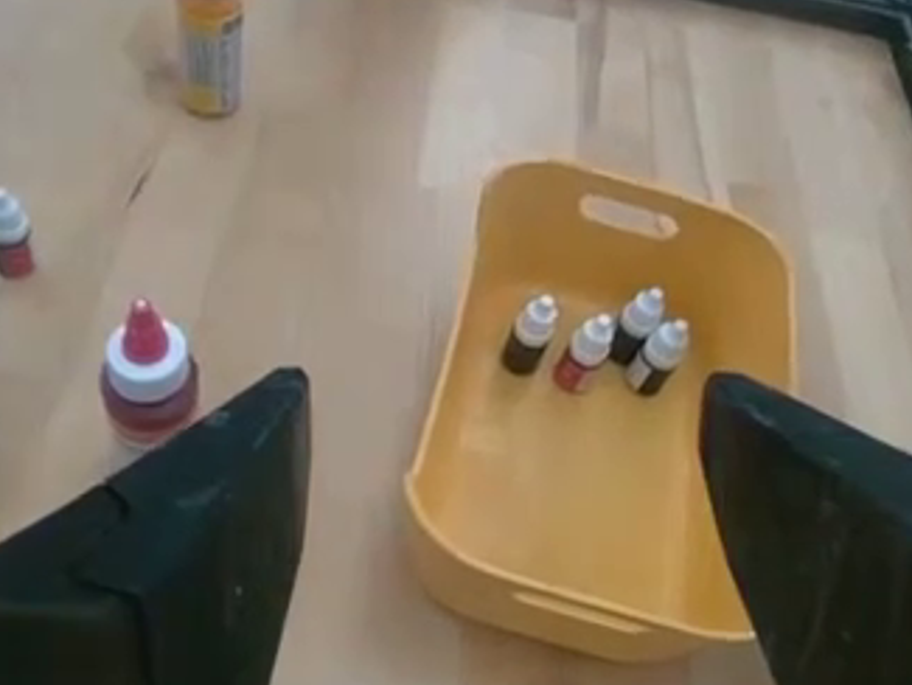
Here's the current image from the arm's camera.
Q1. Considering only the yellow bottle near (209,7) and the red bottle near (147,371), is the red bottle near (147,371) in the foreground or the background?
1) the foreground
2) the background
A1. 1) the foreground

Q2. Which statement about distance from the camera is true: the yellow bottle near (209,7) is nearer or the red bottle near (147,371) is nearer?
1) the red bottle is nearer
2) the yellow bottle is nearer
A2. 1) the red bottle is nearer

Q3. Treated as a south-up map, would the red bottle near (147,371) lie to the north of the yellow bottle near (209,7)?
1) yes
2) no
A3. 1) yes

